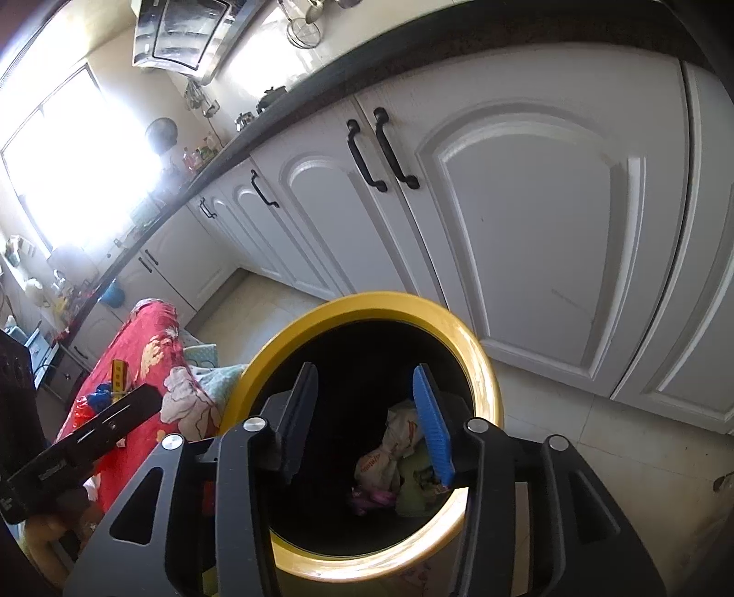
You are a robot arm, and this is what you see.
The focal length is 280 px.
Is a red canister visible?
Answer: no
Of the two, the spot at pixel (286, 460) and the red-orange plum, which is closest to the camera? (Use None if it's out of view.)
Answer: None
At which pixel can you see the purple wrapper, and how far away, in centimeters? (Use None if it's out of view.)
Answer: (371, 498), 32.7cm
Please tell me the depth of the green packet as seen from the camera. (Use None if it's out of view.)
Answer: roughly 33.5cm
